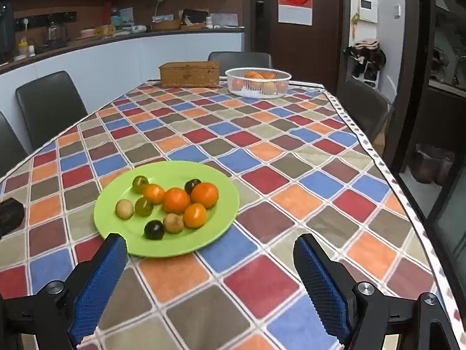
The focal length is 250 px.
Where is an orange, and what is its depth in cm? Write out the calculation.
Location: (205, 194)
Edges: (193, 188), (217, 199)
Size in pixels = √((217 - 193)² + (199 - 188)²) = 26 px
Actual size ≈ 3.8 cm
Depth = focal length · actual size / size in pixels = 250 · 3.8 / 26 = 36.5 cm
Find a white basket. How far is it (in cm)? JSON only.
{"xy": [246, 87], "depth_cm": 85.9}
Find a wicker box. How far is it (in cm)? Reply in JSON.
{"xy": [196, 72], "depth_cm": 100.2}
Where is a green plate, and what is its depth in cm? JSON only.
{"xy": [169, 174], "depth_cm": 43.8}
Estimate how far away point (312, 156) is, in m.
0.507
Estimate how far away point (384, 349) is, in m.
0.162
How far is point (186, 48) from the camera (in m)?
1.923
